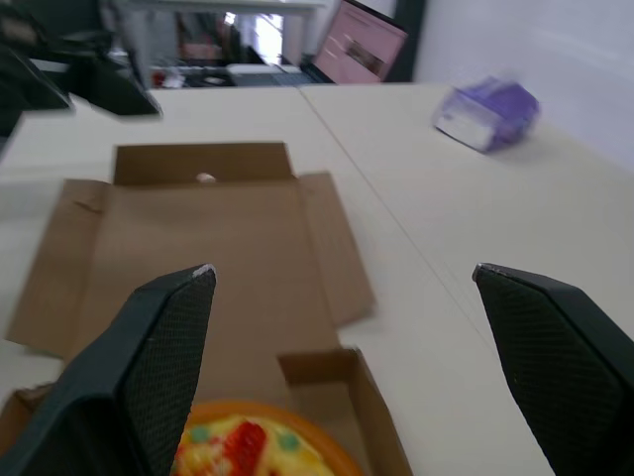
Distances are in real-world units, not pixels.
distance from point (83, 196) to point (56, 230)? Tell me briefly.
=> Somewhere around 5.2 cm.
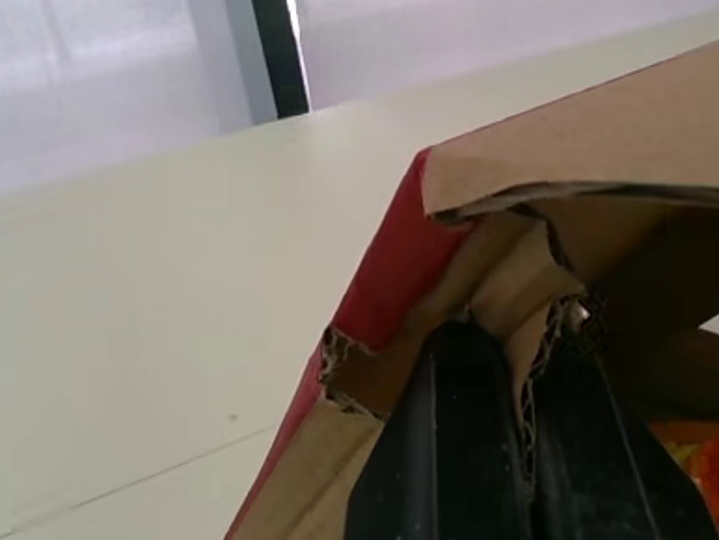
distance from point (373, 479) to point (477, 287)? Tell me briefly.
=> Somewhere around 2.6 cm.
